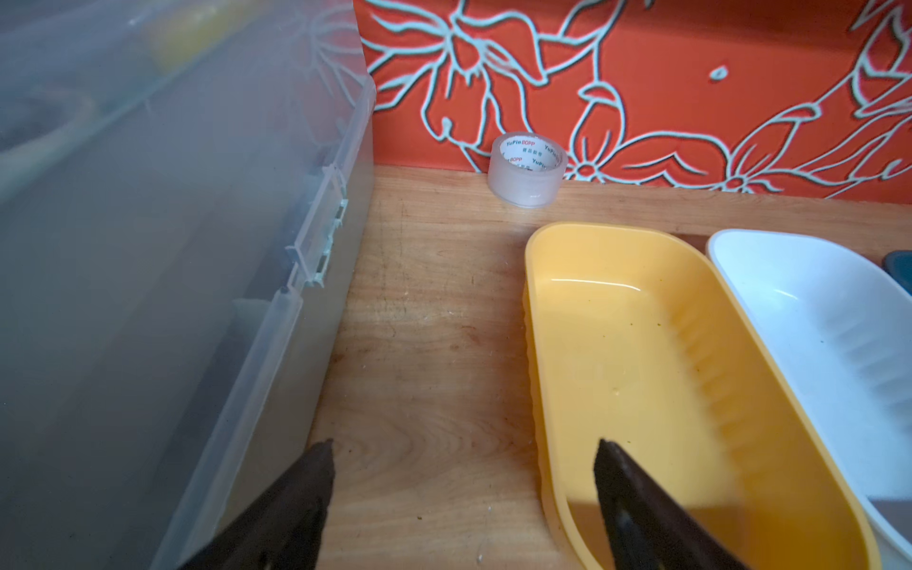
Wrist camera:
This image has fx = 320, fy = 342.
how to center the jaws on the tape roll at (530, 179)? left or right, up or down, how much
Tell me briefly. 8.3 cm to the right and 1.2 cm up.
After a 30 cm push forward along its pointing axis, is the end effector still shy of the yellow tray at (653, 371)? no
If you want to line up with the yellow tray at (653, 371), is it a left or a right move? Tell me briefly. It's right for the yellow tray at (653, 371).
Would the tape roll at (530, 179) remain out ahead of the end effector after it moves 70 cm forward? no
